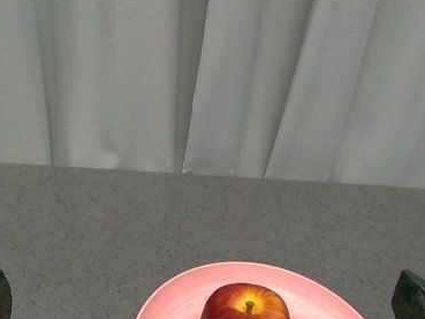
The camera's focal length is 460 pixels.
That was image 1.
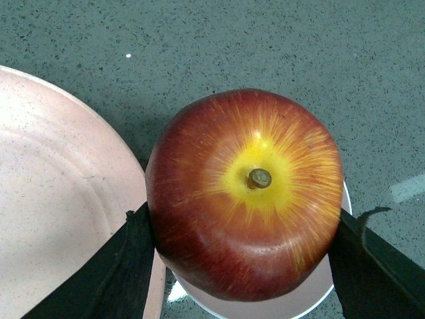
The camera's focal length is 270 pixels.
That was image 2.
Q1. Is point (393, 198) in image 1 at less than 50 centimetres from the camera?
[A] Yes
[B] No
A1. [B]

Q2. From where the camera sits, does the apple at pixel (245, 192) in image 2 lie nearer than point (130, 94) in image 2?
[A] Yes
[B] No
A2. [A]

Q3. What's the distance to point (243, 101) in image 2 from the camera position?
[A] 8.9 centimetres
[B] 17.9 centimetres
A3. [A]

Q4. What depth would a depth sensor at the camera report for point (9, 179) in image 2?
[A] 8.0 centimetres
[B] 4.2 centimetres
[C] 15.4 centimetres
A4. [C]

